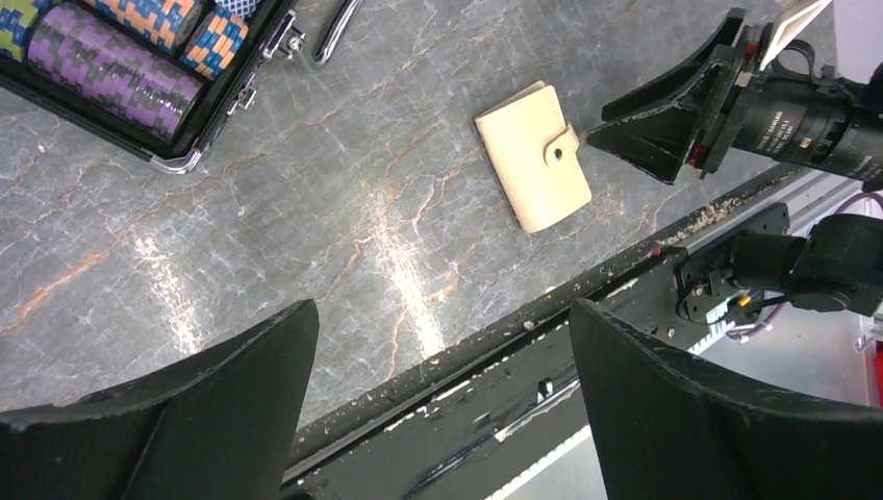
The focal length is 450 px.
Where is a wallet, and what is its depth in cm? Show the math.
Pixel: (531, 141)
Endpoints: (509, 98), (566, 217)
Size in the image = √((566 - 509)² + (217 - 98)²) = 132 px
Real size ≈ 10.9 cm
Distance from the camera = focal length · real size / size in the image = 450 · 10.9 / 132 = 37.2 cm
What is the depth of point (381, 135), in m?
0.331
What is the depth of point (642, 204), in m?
0.454
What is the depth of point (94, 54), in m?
0.218
